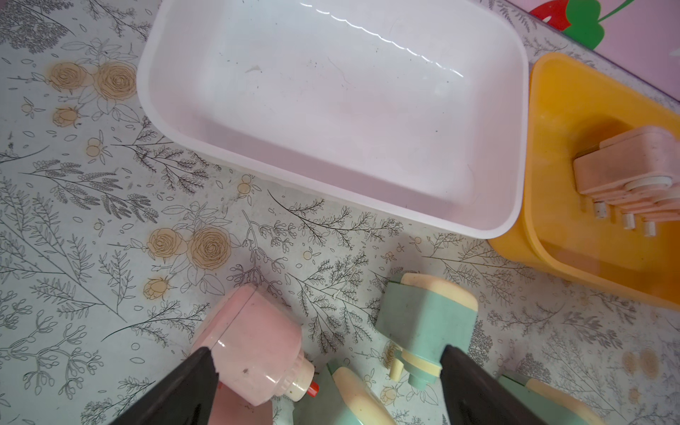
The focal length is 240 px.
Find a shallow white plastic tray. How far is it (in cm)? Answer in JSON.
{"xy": [367, 101], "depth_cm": 29.4}
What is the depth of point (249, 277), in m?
0.24
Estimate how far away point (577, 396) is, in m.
0.29
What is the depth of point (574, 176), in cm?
35.2
